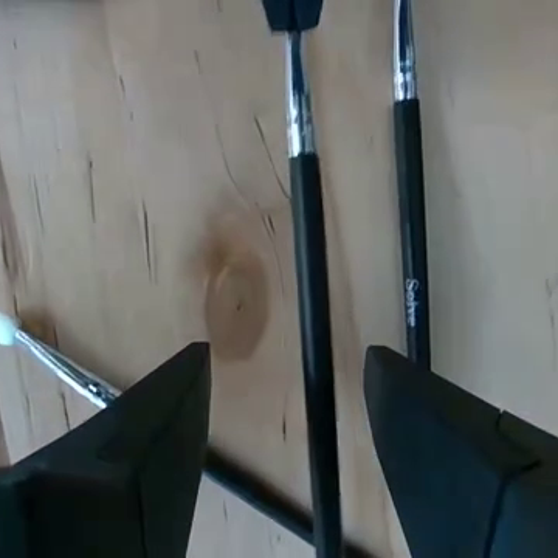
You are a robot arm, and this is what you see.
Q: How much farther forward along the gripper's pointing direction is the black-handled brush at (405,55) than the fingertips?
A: about 3.7 centimetres
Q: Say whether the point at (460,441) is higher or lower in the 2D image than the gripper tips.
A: lower
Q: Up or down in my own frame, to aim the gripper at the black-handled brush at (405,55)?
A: up
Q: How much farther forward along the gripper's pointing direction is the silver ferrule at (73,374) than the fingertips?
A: about 1.5 centimetres
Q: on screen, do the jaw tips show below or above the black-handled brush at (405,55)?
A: below
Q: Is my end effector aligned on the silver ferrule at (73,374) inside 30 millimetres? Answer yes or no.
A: no
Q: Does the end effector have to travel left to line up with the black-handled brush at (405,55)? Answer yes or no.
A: no
